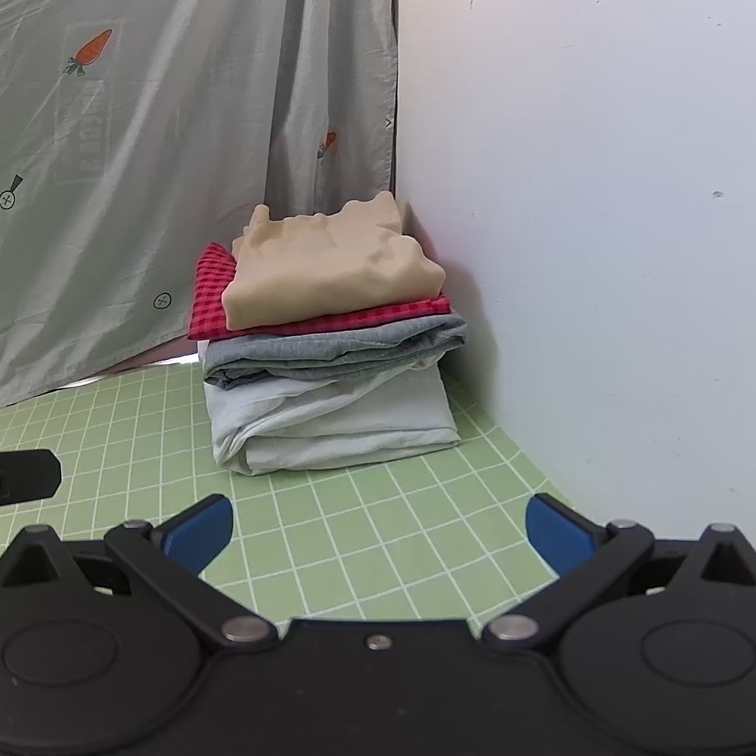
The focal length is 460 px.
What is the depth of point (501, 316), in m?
0.438
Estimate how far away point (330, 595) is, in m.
0.324
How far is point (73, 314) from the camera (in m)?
0.556
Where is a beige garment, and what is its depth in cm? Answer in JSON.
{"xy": [300, 267], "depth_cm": 42.2}
